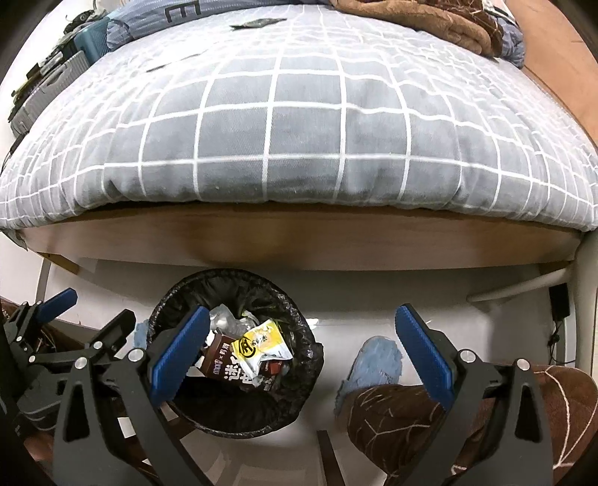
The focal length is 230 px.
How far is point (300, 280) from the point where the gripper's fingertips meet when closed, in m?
0.47

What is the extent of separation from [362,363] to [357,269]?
27.9cm

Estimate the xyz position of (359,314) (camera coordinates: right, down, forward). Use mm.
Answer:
(142, 182, 566)

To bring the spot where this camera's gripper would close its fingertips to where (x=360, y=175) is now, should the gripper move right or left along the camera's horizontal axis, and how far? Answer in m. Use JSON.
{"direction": "right", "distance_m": 0.036}

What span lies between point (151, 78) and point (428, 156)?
28.6 cm

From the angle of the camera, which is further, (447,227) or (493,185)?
(447,227)

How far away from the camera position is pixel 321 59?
0.491 ft

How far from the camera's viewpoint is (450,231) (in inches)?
8.99

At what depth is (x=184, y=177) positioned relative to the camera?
14.2 cm

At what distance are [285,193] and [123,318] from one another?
0.15 meters

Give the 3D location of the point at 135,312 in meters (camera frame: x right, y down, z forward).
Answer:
(-0.524, 0.213, 0.550)

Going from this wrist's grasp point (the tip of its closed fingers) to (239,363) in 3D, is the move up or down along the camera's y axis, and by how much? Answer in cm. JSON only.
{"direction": "down", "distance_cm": 18.8}

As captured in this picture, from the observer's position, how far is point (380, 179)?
0.490ft

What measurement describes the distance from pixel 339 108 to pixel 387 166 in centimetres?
5.2

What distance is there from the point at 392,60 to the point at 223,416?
0.54 metres

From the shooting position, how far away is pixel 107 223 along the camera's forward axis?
22.2 centimetres

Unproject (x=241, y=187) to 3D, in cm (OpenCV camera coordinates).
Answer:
(-4.3, -3.8, 15.0)

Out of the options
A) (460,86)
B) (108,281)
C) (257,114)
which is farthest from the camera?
(108,281)

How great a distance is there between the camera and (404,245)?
0.27 metres

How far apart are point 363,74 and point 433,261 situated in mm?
285

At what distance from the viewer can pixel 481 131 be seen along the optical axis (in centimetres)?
13.6

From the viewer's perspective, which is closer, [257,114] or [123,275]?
[257,114]

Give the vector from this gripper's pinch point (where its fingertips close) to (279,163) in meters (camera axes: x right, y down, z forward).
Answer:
(-0.017, -0.088, 0.010)

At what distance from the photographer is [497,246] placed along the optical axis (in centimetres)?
26.7

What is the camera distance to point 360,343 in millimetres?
536

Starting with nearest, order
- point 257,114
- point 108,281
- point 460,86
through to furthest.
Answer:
point 257,114 → point 460,86 → point 108,281

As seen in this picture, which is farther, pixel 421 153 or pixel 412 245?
pixel 412 245
